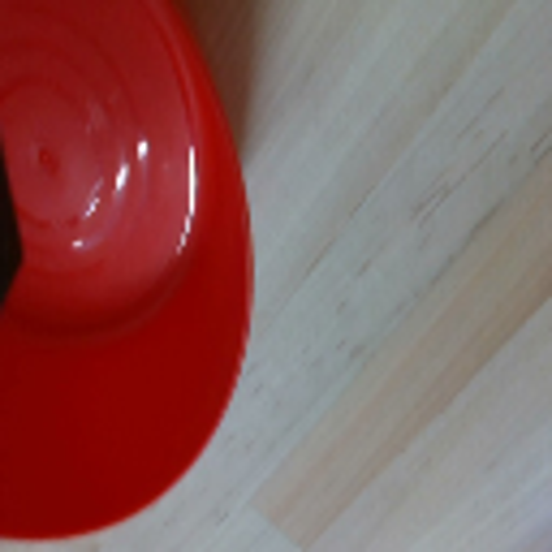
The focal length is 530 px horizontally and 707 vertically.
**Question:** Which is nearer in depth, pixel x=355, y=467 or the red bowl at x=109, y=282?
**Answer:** the red bowl at x=109, y=282

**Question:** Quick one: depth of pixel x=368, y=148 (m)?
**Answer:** 0.15 m

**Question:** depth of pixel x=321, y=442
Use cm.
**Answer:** 19 cm

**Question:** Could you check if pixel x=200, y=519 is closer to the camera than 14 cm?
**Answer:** no

